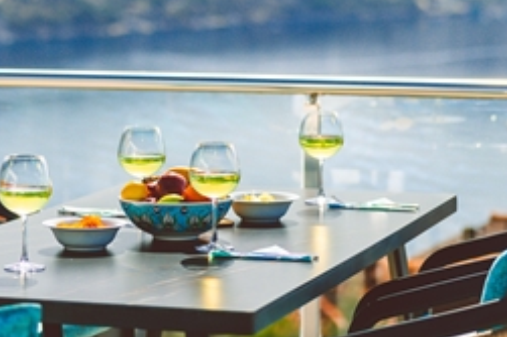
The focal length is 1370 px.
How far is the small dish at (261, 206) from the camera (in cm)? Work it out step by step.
Edges: (232, 198), (298, 198)
Physical size ≈ 14.0 cm
Size in pixels = 298 - 232 = 66 px
Distance = focal length * physical size / size in pixels = 1370 * 14.0 / 66 = 290.6 cm
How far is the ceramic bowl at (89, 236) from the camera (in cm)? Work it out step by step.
Edges: (43, 222), (126, 222)
Physical size ≈ 15.6 cm
Size in pixels = 126 - 43 = 83 px
Distance = focal length * physical size / size in pixels = 1370 * 15.6 / 83 = 257.5 cm
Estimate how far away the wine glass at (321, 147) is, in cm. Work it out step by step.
Edges: (319, 106), (319, 212)
Physical size ≈ 23.8 cm
Size in pixels = 212 - 106 = 106 px
Distance = focal length * physical size / size in pixels = 1370 * 23.8 / 106 = 307.6 cm
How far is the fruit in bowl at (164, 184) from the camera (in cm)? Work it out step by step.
Edges: (120, 196), (207, 196)
Physical size ≈ 17.3 cm
Size in pixels = 207 - 120 = 87 px
Distance = focal length * physical size / size in pixels = 1370 * 17.3 / 87 = 272.4 cm
